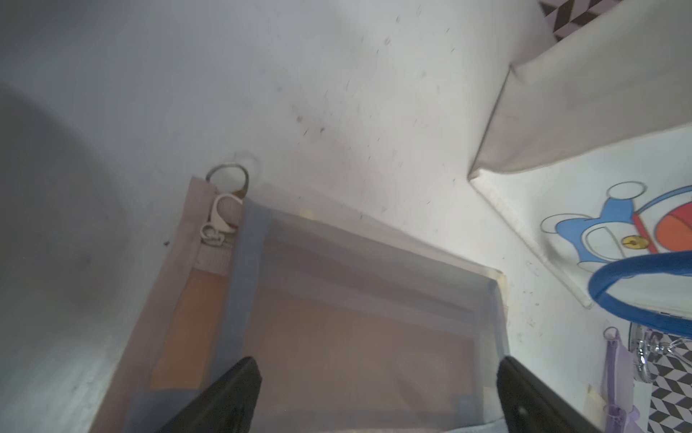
- camera proximity the spot at pixel x=241, y=370 vs the spot at pixel x=607, y=207: spot at pixel x=241, y=370
- the spot at pixel x=319, y=35 or the spot at pixel x=175, y=67 in front: spot at pixel x=175, y=67
- the spot at pixel x=554, y=305–the spot at pixel x=607, y=207 distance (m): 0.176
